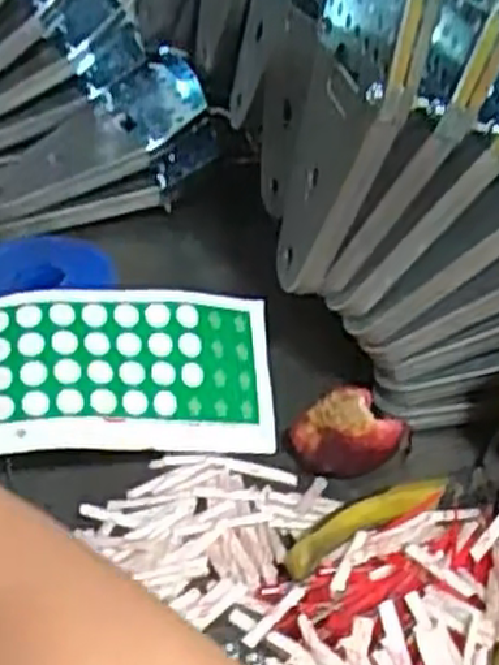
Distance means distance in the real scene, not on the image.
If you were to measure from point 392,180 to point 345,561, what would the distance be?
147mm

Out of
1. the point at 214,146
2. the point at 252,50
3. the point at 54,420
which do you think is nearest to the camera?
the point at 54,420

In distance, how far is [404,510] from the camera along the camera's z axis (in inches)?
15.61

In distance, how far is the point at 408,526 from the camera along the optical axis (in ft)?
1.29

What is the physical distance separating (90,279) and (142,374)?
48 millimetres

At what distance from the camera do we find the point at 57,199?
58.7cm

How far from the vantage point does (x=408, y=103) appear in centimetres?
35.7

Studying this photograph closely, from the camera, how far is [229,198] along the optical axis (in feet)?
1.97

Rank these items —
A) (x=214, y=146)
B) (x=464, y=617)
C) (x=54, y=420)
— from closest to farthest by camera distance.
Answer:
(x=464, y=617) → (x=54, y=420) → (x=214, y=146)

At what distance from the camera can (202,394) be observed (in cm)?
43.1

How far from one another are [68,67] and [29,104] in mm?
43

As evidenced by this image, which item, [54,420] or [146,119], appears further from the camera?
[146,119]

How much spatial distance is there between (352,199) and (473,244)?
5.4 cm

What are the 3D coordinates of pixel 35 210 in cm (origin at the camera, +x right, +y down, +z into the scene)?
(-11.9, -6.7, 58.7)

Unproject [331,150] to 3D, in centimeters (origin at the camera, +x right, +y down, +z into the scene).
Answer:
(3.2, -7.0, 39.7)

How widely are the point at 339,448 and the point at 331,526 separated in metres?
0.04

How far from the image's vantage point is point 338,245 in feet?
1.33

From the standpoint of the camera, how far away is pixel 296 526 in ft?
1.30

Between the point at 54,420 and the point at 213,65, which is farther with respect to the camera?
the point at 213,65

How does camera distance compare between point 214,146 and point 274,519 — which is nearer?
point 274,519

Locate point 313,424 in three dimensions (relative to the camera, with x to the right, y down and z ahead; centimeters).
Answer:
(2.7, 3.9, 42.6)

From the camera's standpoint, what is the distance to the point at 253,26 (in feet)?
1.77

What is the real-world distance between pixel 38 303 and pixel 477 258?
18.0 centimetres
